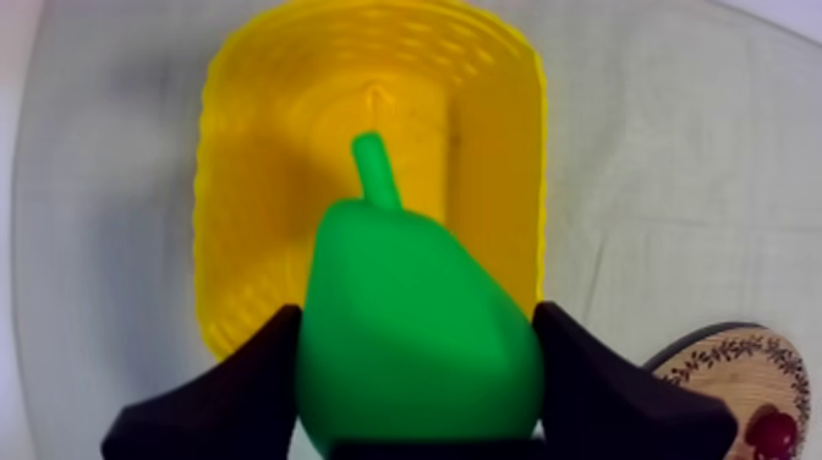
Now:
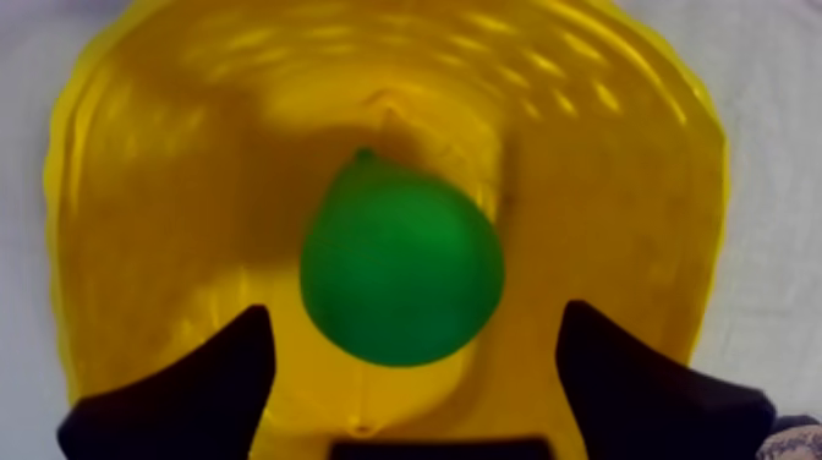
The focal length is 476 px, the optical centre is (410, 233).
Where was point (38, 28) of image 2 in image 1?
[147, 56]
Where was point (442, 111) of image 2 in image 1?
[408, 91]
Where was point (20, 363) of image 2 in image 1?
[115, 292]
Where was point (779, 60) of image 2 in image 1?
[658, 34]
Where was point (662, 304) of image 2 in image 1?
[528, 155]
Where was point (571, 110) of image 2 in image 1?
[473, 71]
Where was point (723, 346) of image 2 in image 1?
[650, 250]
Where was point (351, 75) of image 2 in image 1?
[353, 72]
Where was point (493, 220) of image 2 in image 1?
[447, 155]
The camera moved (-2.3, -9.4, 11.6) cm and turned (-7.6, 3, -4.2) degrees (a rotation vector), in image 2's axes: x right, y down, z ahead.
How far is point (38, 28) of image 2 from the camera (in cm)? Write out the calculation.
Same point in image 1: (147, 56)
Lens distortion: too large to triangulate
Depth ~ 17.4 cm
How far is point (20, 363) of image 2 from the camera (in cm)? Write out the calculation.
Same point in image 1: (115, 292)
Lens distortion: too large to triangulate
Depth ~ 21.0 cm
